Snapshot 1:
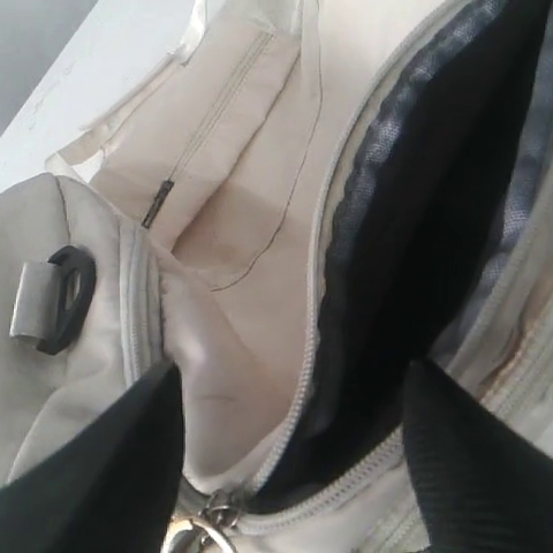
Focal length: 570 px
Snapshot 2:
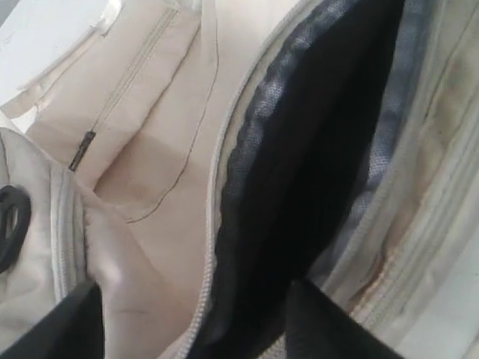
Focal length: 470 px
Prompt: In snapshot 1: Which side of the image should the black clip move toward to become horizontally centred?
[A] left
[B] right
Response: [B] right

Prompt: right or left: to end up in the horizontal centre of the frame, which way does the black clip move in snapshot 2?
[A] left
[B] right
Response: [B] right

